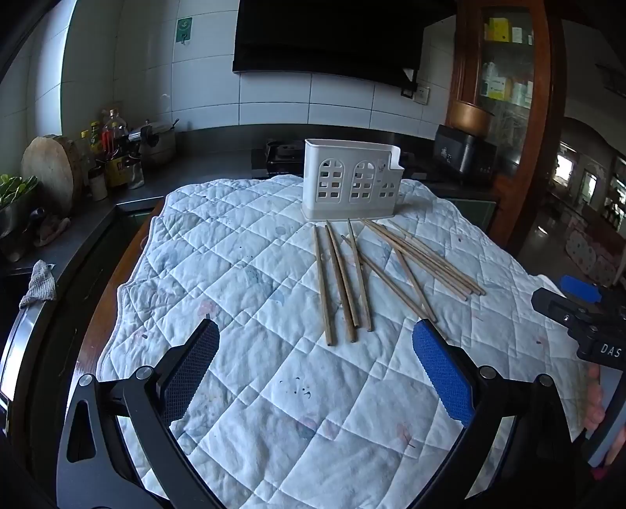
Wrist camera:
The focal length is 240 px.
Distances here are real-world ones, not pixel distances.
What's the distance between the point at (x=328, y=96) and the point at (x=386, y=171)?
32.4 inches
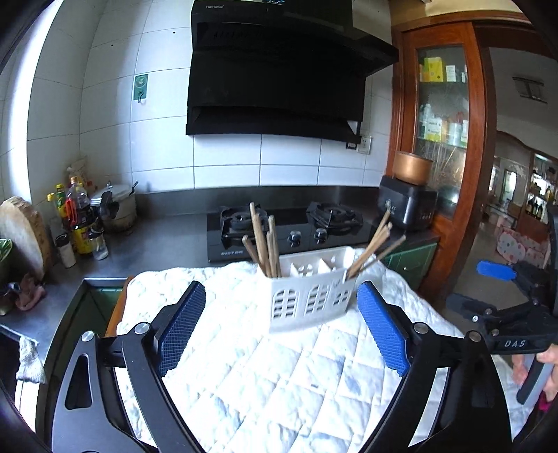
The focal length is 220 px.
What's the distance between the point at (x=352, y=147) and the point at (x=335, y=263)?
37.3 inches
